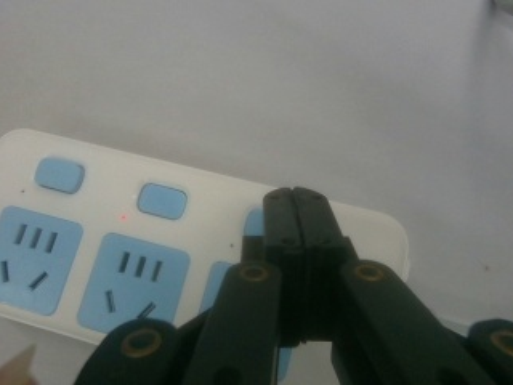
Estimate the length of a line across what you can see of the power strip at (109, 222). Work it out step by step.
Physical size ≈ 6.9 cm
Edge pixels: (82, 338), (126, 152)
Apparent size = √((126 - 82)² + (338 - 152)²) = 191 px
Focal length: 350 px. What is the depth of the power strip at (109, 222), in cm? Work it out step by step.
Distance = focal length · physical size / apparent size = 350 · 6.9 / 191 = 12.6 cm
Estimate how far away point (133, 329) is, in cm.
5.9
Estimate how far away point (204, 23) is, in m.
0.177
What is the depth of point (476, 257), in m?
0.151
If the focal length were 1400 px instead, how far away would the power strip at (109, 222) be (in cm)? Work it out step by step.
Distance = focal length · physical size / apparent size = 1400 · 6.9 / 191 = 50.6 cm
